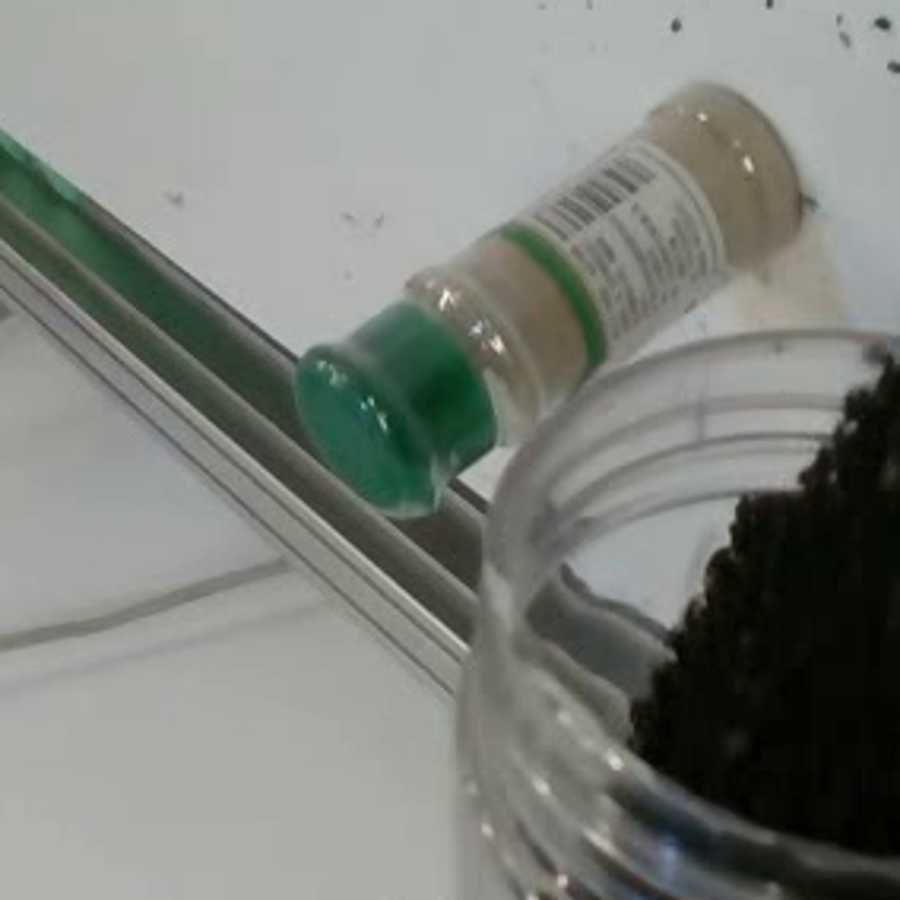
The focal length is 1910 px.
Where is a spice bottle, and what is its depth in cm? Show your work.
Position in the image: (495, 334)
Opposite edges: (328, 459), (778, 140)
Span in pixels = sqrt((778 - 328)**2 + (459 - 140)**2) = 552 px
Physical span ~ 11.0 cm
Distance from the camera = focal length * physical span / span in pixels = 1910 * 11.0 / 552 = 38.1 cm
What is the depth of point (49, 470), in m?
0.98
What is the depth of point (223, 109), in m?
0.60
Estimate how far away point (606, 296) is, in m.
0.37
